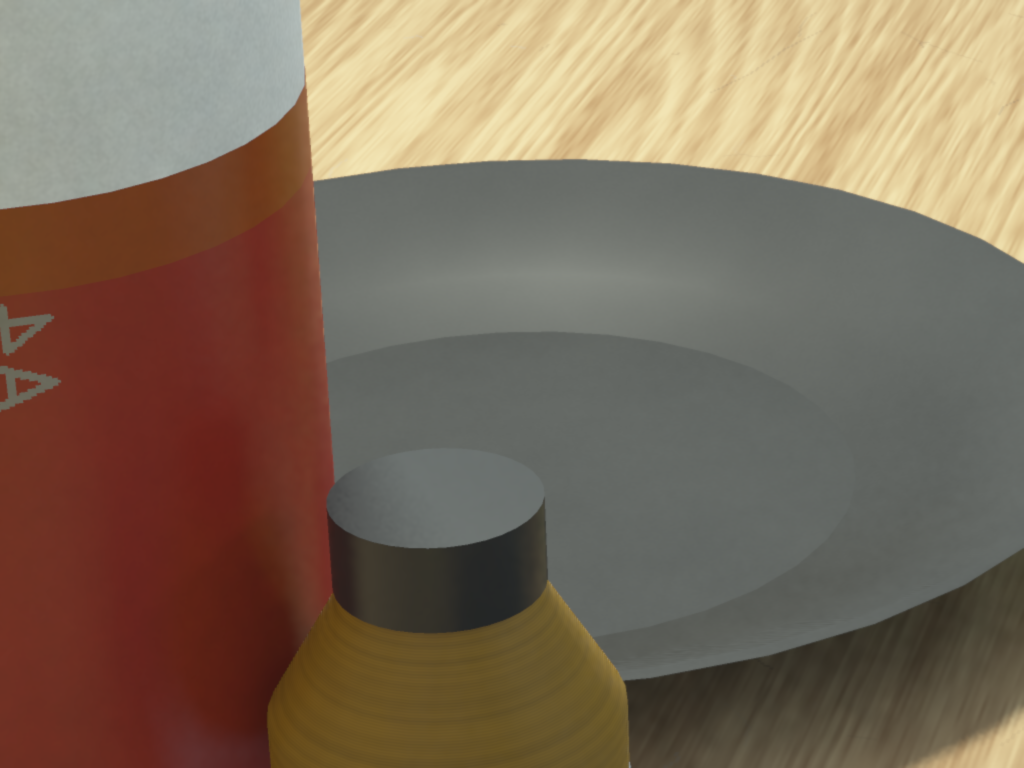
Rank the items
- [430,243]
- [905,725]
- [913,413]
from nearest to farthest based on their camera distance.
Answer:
[905,725], [913,413], [430,243]

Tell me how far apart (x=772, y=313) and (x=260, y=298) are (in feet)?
0.99

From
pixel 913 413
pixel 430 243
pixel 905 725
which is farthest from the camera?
pixel 430 243

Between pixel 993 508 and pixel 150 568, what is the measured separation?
23.0 centimetres

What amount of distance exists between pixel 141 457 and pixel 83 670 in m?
0.03

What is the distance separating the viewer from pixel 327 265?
0.78m

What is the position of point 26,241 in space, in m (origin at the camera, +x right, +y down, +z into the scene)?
(-0.063, -0.019, 0.450)

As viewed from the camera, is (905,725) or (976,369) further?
(976,369)

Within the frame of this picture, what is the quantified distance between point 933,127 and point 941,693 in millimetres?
286

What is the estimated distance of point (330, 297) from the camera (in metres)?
0.78

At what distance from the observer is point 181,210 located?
1.504 feet

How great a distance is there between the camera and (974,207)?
836 millimetres

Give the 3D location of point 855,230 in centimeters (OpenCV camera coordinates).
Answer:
(7.7, -3.4, 77.2)

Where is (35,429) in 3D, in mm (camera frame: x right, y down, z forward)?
(-64, 6, 461)

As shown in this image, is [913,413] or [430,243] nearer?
[913,413]

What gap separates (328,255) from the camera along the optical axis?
30.96 inches

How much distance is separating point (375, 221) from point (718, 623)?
0.618 ft

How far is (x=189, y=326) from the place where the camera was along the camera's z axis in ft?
1.53

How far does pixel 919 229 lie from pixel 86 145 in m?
0.35

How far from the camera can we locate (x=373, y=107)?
3.005 feet

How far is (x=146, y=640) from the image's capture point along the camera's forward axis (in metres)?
0.48

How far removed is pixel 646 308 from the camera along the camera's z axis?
2.535 feet

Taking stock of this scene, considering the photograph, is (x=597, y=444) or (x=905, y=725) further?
(x=597, y=444)
